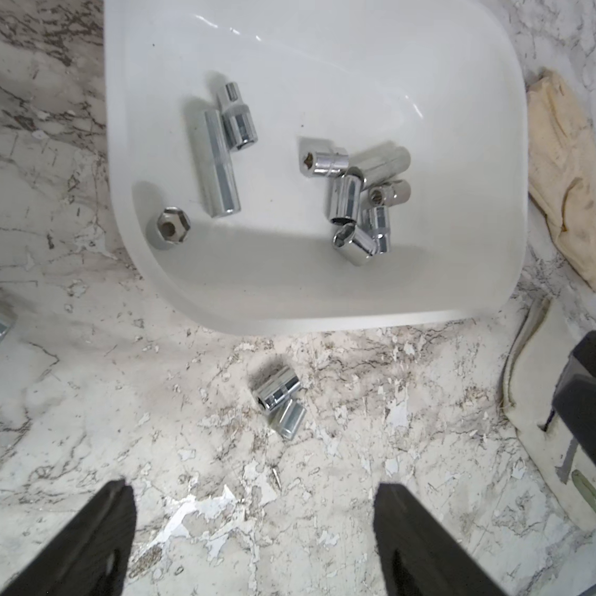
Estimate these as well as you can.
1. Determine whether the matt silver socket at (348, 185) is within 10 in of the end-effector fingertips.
Yes.
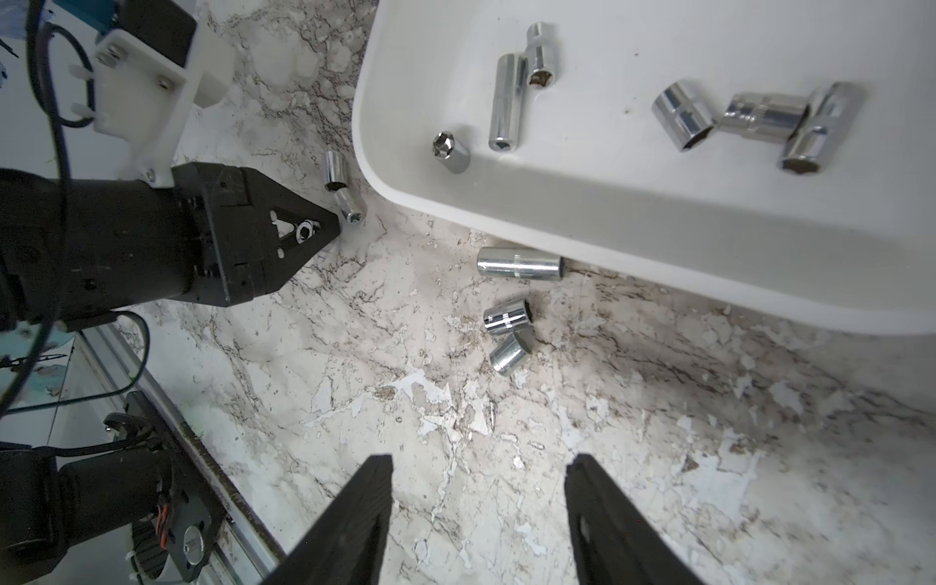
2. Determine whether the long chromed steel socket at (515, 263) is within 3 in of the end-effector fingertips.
No.
